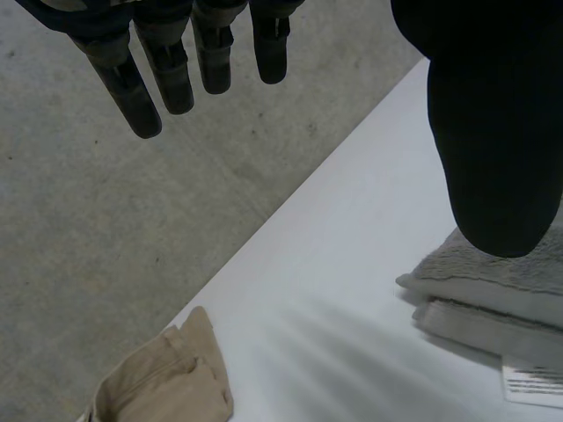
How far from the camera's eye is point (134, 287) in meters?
0.62

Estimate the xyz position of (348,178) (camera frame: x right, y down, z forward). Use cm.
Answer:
(11.3, -6.2, 59.1)

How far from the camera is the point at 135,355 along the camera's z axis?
1.274 feet

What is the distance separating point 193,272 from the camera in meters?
0.66

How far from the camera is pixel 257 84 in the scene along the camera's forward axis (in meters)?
0.70

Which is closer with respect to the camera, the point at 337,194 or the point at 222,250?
the point at 337,194

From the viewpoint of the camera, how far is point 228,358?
0.41 meters

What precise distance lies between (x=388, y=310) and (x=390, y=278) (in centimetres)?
3.8

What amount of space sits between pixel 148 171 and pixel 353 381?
0.50 meters

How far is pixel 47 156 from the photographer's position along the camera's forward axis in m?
0.55

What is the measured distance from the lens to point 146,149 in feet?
2.03

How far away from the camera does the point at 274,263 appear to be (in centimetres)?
53.0

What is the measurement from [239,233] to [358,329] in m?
0.42

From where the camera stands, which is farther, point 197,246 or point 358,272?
point 197,246

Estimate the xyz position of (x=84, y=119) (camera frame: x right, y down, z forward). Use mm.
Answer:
(-331, -159, 575)

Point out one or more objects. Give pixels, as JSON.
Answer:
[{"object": "white care label", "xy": [533, 387]}]

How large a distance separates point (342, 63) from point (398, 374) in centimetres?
71.5

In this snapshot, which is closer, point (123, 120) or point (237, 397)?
point (237, 397)
